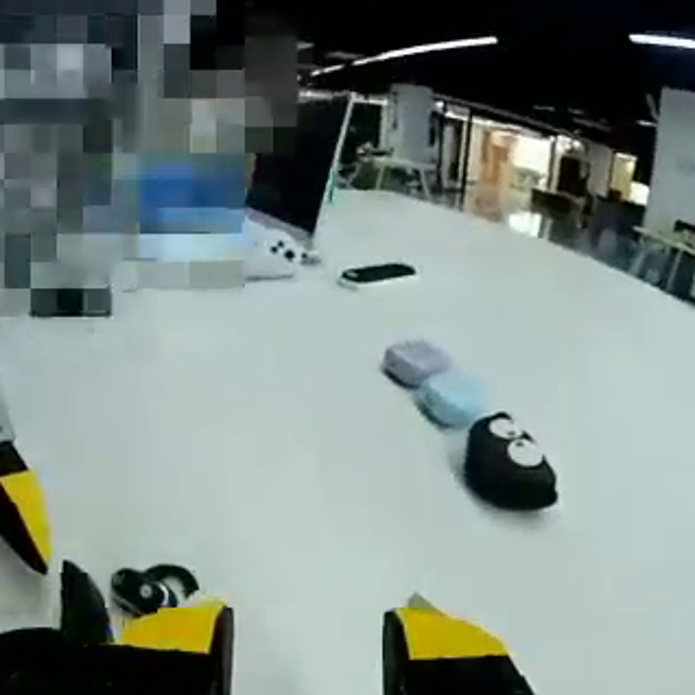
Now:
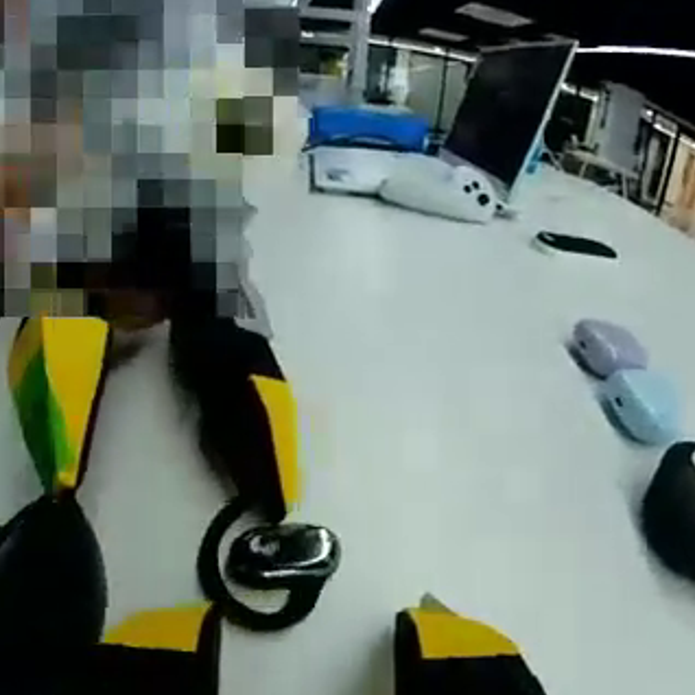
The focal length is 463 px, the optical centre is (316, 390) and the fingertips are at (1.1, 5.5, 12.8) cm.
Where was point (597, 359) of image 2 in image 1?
[407, 374]
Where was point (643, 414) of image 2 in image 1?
[449, 406]
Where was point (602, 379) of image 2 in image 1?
[413, 387]
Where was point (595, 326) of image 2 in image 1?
[401, 349]
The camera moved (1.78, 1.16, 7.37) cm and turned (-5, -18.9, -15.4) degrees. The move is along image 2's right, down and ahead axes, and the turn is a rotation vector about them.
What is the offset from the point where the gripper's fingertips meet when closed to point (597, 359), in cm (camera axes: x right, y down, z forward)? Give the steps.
In image 1: (407, 374)
Lens distortion: too large to triangulate
Depth ≈ 24.0 cm
Right of the camera ≈ 16.9 cm
Down from the camera ≈ -1.9 cm
From the fingertips = (right, down, depth) - fingertips = (16.9, -1.9, 24.0) - (1.1, 5.5, 12.8) = (15.8, -7.4, 11.2) cm
If I closed now, would that point be between the fingertips? no
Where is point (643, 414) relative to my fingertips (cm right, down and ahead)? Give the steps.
In image 1: (449, 406)
Lens distortion: too large to triangulate
Depth ≈ 19.3 cm
Right of the camera ≈ 16.7 cm
Down from the camera ≈ 1.2 cm
From the fingertips = (right, down, depth) - fingertips = (16.7, 1.2, 19.3) - (1.1, 5.5, 12.8) = (15.6, -4.3, 6.5) cm
If I closed now, would that point be between the fingertips? no
